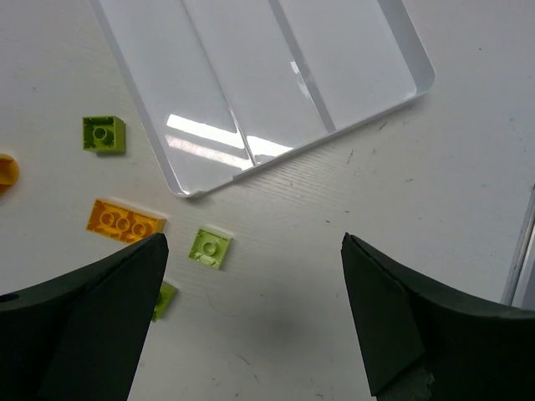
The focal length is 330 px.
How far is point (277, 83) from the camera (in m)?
0.327
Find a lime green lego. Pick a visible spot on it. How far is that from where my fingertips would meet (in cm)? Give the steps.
Where the fingertips would meet: at (253, 242), depth: about 14.9 cm
Lime green lego: at (104, 129), depth: about 30.8 cm
Forward = object depth - fingertip depth = 30.8 - 14.9 = 15.9 cm
Right of the fingertips: about -14.8 cm
Down from the fingertips: about -8.8 cm
Straight-line distance = sqrt(forward^2 + right^2 + down^2) = sqrt(15.9^2 + (-14.8)^2 + (-8.8)^2) = 23.4 cm
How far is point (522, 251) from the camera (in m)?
0.327
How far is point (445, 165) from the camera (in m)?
0.327
